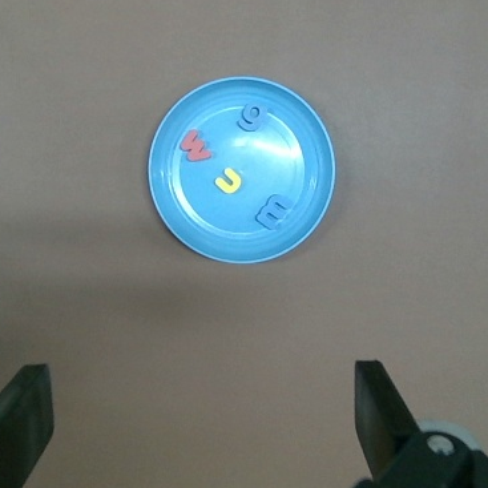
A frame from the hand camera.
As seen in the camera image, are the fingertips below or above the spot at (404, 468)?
above
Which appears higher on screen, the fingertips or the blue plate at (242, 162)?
the blue plate at (242, 162)
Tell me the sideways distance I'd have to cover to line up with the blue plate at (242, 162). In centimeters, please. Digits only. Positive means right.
1.9
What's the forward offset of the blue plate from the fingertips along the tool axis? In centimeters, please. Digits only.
40.5
